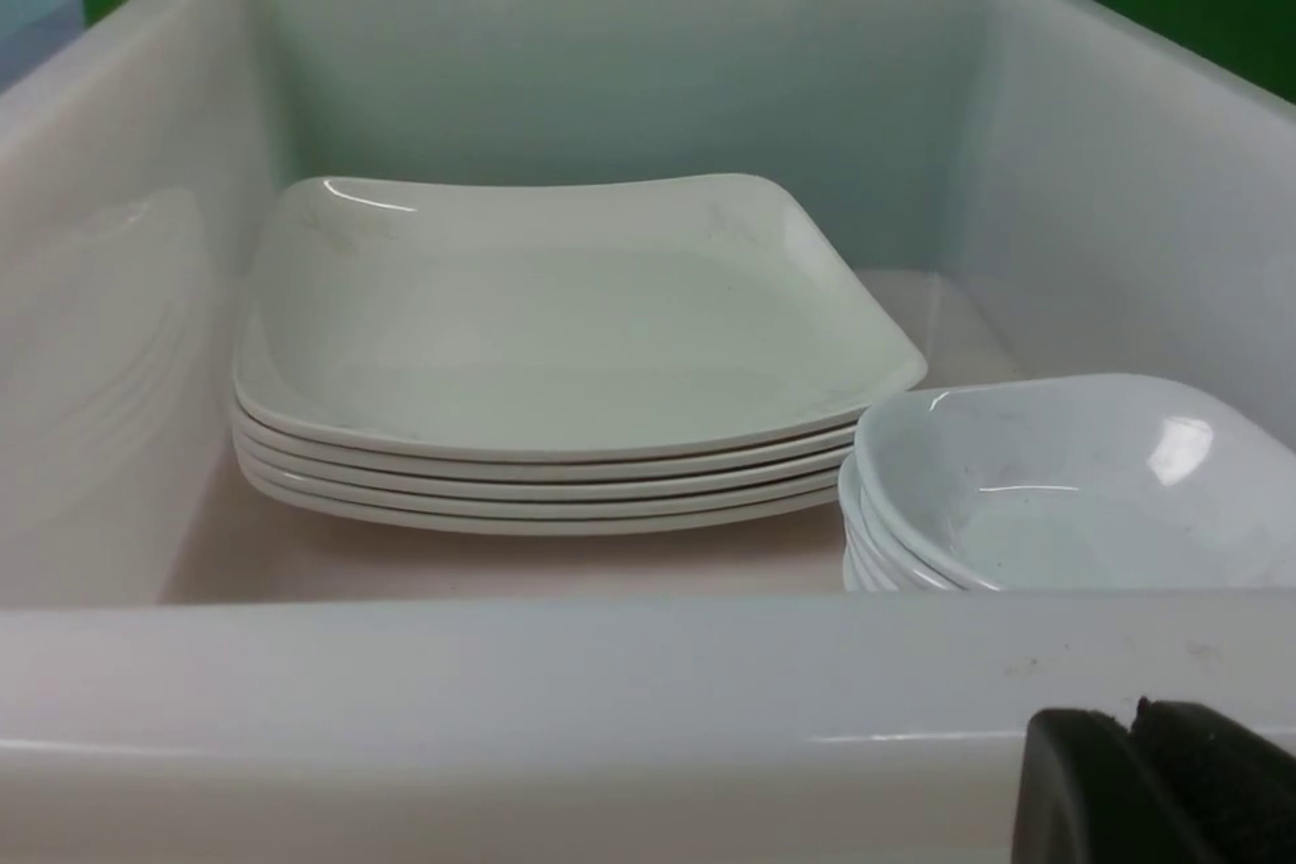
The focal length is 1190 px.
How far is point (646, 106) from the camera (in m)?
0.54
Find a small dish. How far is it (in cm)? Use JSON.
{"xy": [1078, 480], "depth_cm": 34.3}
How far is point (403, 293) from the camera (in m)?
0.47
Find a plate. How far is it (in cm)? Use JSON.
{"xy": [585, 321], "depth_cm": 46.3}
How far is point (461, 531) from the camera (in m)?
0.34
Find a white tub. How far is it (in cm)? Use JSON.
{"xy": [480, 770], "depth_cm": 10.6}
